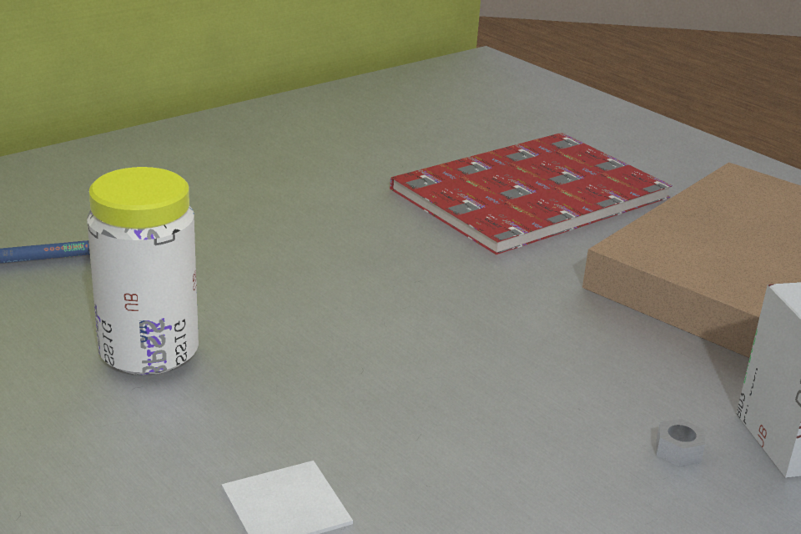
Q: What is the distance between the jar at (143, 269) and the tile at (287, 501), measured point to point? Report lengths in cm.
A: 16.3
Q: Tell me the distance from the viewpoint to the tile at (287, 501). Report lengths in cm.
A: 61.3
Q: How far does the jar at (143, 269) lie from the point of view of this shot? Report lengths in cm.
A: 67.1
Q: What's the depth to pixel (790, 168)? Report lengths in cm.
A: 105.7
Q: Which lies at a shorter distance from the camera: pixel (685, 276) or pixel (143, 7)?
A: pixel (685, 276)
